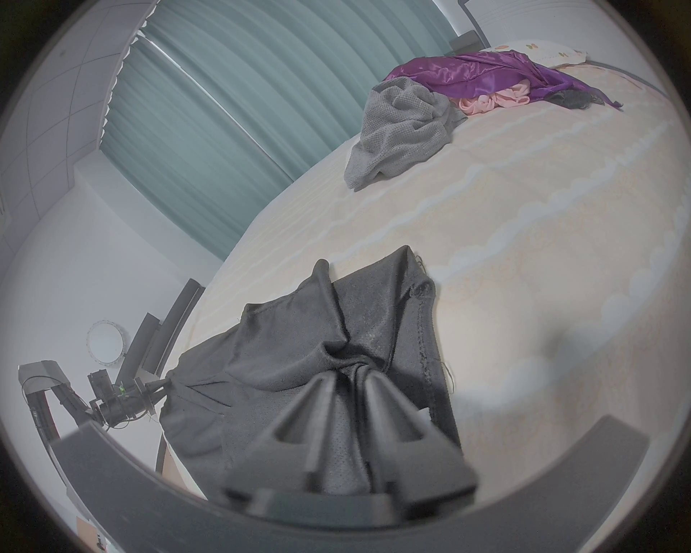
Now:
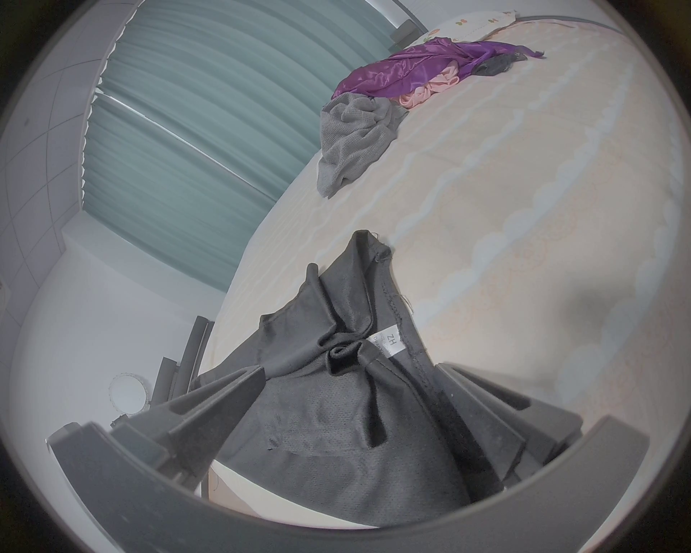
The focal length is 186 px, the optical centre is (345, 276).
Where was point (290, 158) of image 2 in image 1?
[317, 140]
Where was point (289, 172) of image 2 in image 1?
[312, 155]
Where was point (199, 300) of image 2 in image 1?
[196, 263]
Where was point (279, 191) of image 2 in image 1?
[298, 171]
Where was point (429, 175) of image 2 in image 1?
[502, 201]
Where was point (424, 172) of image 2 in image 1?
[494, 193]
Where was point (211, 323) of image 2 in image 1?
[201, 289]
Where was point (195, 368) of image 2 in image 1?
[176, 333]
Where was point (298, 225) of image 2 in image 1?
[312, 213]
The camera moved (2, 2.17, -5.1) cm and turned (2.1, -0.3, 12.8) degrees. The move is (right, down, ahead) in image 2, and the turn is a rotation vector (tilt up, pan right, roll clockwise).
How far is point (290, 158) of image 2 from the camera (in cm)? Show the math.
Match in image 1: (317, 140)
Lens distortion: too large to triangulate
Depth by eye ≈ 131.7 cm
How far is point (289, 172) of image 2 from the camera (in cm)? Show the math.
Match in image 1: (312, 155)
Lens distortion: too large to triangulate
Depth by eye ≈ 139.5 cm
